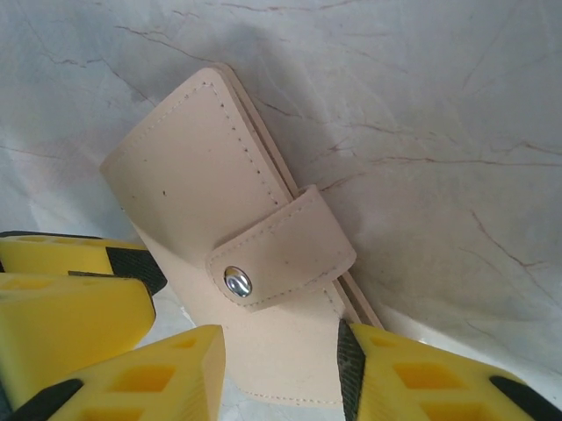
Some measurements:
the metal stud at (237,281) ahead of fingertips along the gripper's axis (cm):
1.3
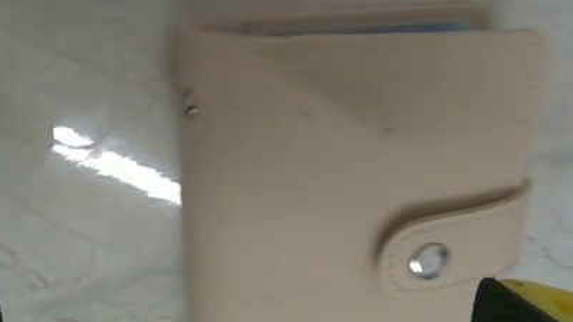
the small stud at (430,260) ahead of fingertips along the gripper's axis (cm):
3.2
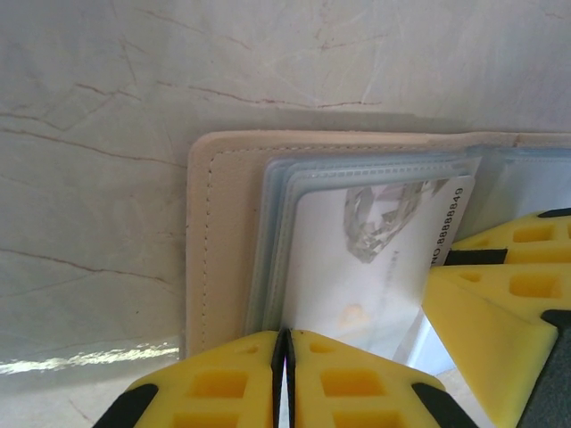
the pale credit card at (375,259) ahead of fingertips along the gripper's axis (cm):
1.1
